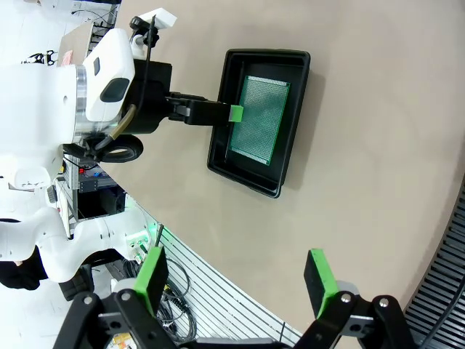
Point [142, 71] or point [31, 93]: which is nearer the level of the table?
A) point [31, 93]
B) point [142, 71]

B

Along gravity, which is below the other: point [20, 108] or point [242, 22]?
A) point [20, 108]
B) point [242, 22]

B

